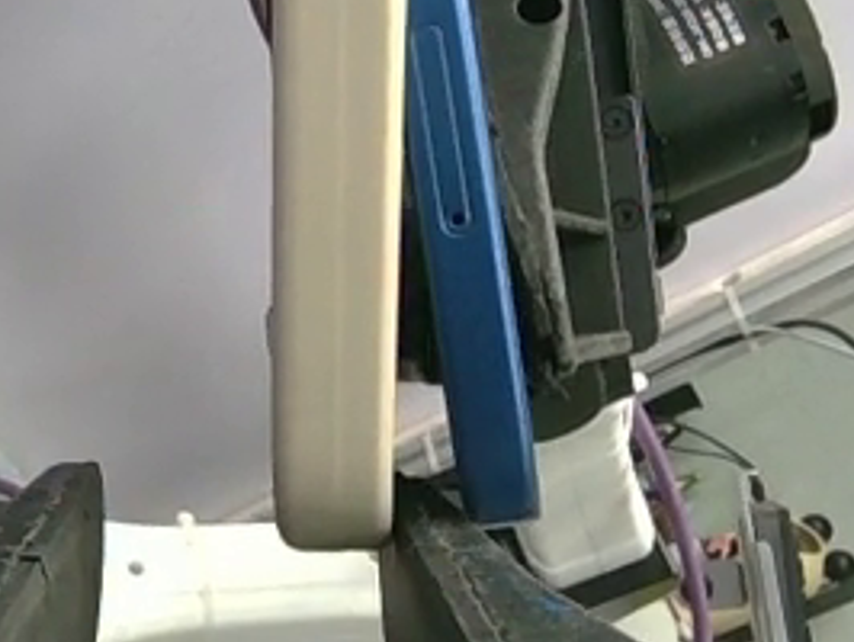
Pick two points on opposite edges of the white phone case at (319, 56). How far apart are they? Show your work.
True span: about 1.1 cm
Endpoints: (274, 56), (402, 56)
Apparent span = 402 - 274 = 128 px
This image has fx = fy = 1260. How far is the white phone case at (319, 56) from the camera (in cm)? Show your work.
Depth = focal length * true span / apparent span = 1260 * 1.1 / 128 = 10.8 cm
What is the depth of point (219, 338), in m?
0.785
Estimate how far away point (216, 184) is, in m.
0.715
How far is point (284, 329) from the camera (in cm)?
12.0
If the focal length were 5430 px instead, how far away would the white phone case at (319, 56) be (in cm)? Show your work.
Depth = focal length * true span / apparent span = 5430 * 1.1 / 128 = 46.7 cm
